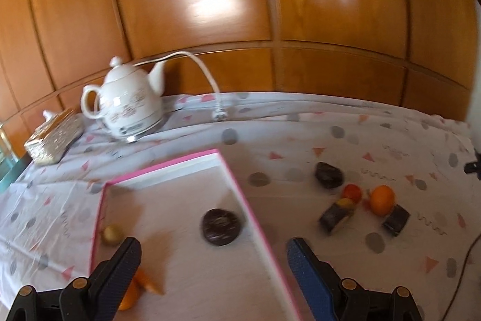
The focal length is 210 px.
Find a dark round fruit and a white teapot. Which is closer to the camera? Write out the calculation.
Dark round fruit: at (220, 226), depth ≈ 22.0 cm
White teapot: at (128, 98), depth ≈ 40.0 cm
Compare the depths: 22.0 < 40.0
Closer: dark round fruit
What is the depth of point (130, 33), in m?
0.430
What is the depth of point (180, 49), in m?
0.452
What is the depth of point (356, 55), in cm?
36.1
